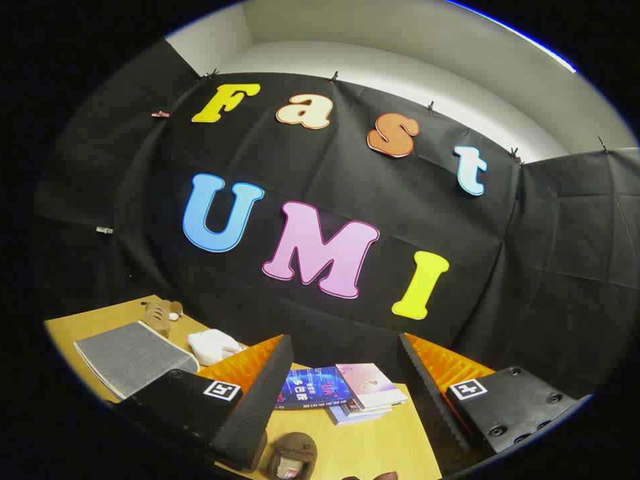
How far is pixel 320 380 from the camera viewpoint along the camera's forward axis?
499 mm

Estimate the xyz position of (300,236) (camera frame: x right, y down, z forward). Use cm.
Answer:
(-7.1, -1.5, 78.0)

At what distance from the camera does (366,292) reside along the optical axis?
0.78 metres

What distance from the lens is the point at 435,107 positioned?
2.648 feet

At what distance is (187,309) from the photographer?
2.621 feet

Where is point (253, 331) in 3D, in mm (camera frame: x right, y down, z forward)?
(-277, 412, 778)

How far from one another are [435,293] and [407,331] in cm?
21.6

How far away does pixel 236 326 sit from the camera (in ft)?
2.57

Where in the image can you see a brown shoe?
[292,456]

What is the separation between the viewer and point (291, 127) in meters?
0.80

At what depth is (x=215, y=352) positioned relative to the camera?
1.619ft

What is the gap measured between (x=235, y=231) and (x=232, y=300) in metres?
0.31

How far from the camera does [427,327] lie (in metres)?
0.78

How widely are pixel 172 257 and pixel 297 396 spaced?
2.599 feet

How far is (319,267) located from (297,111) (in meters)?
0.77
